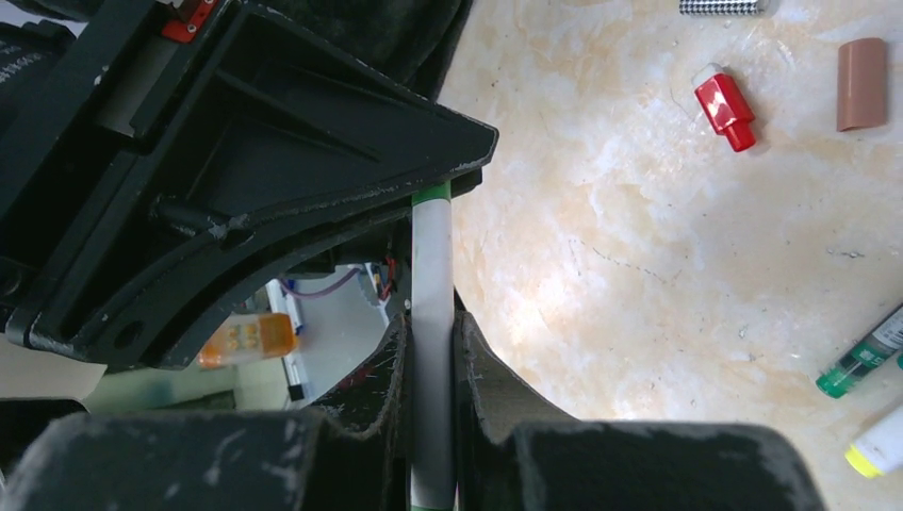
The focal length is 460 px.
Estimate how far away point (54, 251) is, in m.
0.101
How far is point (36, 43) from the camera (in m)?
0.123
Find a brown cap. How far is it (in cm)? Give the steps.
Position in the image: (864, 52)
Opposite edges: (862, 38), (862, 127)
Apparent size = 127 - 38 = 89 px
True size ~ 3.0 cm
Distance = focal length * true size / apparent size = 460 * 3.0 / 89 = 15.5 cm
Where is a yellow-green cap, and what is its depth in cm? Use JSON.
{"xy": [867, 468], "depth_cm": 16.5}
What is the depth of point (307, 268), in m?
0.399
